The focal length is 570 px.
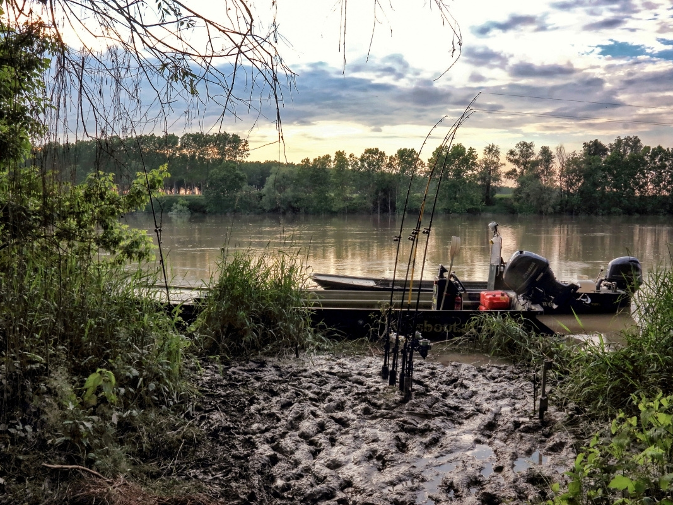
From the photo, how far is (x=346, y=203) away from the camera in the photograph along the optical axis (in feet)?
171

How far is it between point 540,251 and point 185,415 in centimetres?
2607

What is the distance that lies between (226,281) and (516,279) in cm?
479

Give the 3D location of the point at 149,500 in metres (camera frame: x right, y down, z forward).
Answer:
(-0.95, 1.26, 2.86)

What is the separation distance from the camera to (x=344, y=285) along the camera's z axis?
1232 cm

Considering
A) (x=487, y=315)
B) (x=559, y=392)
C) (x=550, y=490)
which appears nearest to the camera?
(x=550, y=490)

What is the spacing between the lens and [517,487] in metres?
3.38

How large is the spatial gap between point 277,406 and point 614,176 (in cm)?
5730

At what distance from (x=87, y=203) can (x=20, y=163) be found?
36.9 inches

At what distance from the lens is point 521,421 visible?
4.34 m

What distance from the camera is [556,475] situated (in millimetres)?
3533

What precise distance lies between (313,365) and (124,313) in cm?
210

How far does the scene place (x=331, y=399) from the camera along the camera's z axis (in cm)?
480

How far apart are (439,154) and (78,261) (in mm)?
3328

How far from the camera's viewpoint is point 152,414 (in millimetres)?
3811

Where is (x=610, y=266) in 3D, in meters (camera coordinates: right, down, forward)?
(4.92, 0.24, 10.34)

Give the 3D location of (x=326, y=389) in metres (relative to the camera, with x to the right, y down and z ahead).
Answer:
(-0.09, 1.22, 5.09)

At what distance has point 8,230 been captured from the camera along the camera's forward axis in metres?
2.60

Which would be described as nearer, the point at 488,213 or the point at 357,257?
the point at 357,257

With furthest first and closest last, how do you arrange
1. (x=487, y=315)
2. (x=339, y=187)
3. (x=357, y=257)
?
1. (x=339, y=187)
2. (x=357, y=257)
3. (x=487, y=315)

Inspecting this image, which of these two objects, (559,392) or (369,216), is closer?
(559,392)

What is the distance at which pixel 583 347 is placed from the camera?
498cm
